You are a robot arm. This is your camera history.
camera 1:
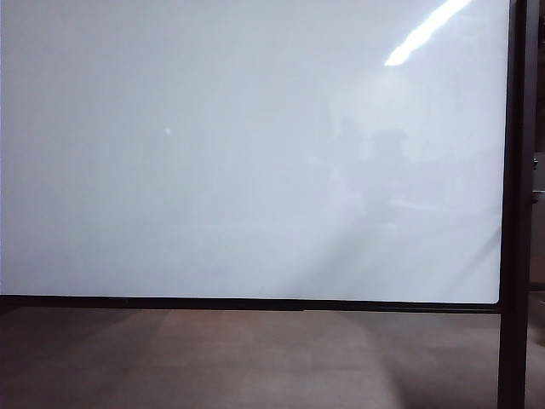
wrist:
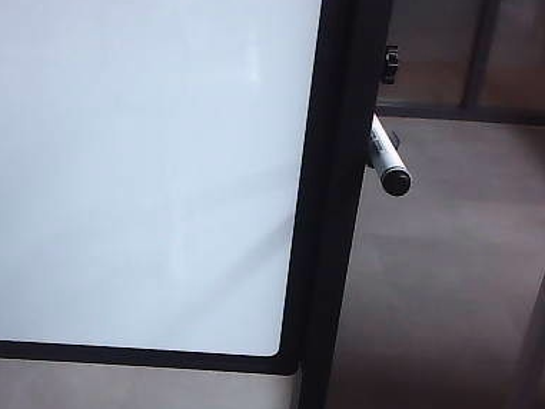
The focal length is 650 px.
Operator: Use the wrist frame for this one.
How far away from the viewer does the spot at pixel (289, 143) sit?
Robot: about 1.4 feet
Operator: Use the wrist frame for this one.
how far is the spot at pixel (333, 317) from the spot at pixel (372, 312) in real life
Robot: about 4.4 feet
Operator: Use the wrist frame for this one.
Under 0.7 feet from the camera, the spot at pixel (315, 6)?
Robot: no
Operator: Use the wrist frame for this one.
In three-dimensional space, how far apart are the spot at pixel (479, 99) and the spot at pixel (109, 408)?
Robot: about 7.6 feet
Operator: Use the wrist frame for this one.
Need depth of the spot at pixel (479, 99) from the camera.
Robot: about 10.0 feet
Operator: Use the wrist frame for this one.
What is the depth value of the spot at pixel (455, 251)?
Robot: about 7.0 feet
